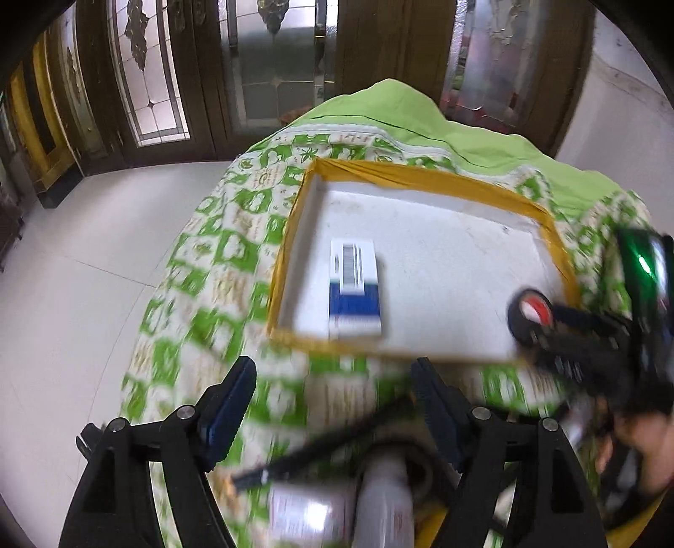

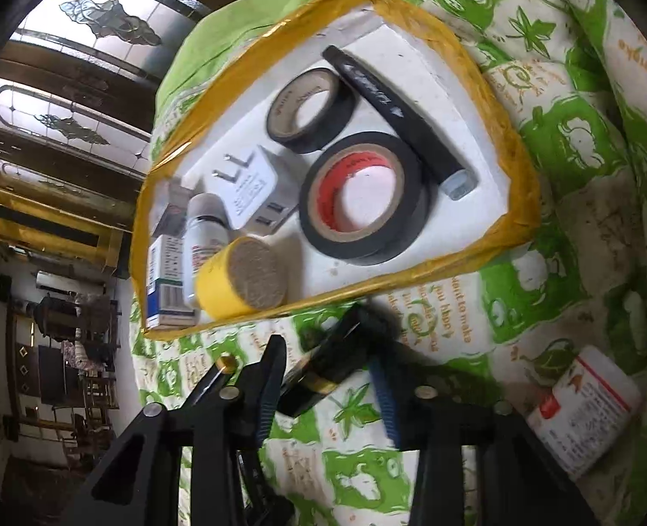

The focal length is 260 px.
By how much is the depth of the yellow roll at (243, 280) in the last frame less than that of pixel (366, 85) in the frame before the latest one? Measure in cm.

64.7 cm

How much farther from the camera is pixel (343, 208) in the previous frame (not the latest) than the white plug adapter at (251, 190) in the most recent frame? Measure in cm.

12.6 cm

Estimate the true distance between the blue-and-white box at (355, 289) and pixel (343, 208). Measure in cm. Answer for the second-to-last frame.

12.2 cm

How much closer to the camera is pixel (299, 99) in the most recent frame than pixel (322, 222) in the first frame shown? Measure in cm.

9.5 cm

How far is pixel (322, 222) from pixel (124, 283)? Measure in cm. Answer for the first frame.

92.6 cm

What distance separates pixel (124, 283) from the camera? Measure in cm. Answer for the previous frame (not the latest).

74.8 cm

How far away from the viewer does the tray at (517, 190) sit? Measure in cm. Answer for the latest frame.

5.3 cm

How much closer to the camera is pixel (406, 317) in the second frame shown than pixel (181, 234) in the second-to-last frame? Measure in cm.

14.3 cm

